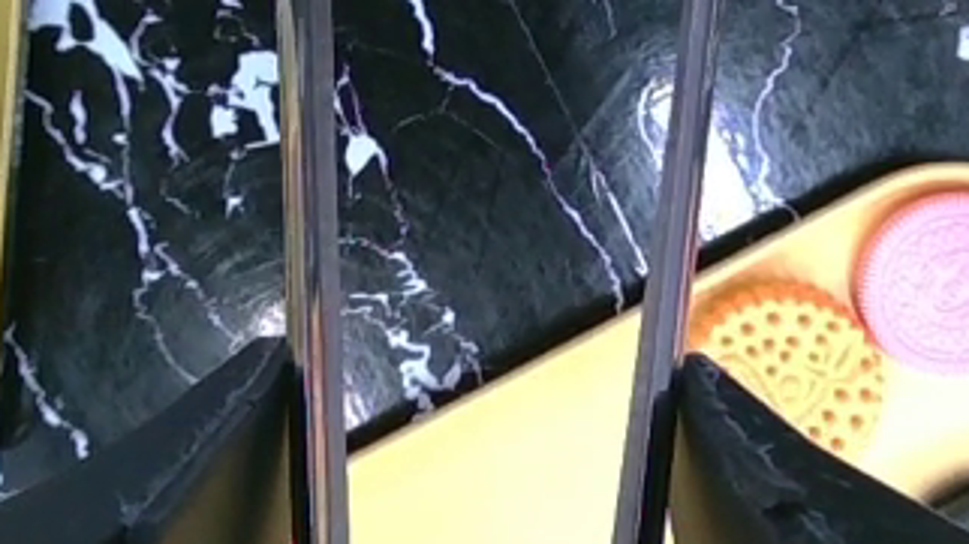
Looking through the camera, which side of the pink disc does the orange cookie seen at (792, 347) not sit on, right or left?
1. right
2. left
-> 1
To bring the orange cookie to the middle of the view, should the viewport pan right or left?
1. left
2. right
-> 2
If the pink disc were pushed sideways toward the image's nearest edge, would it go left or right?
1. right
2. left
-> 1
